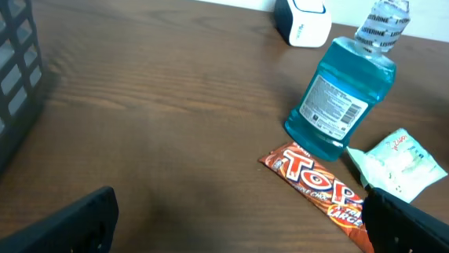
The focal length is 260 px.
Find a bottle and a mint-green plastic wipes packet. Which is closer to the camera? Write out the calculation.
Bottle: pixel (355, 76), depth ≈ 23.8 cm
Mint-green plastic wipes packet: pixel (399, 169), depth ≈ 28.8 cm
Comparison: 23.8 < 28.8
Closer: bottle
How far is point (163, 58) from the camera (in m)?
0.382
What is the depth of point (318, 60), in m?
0.487
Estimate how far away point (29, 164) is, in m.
0.225
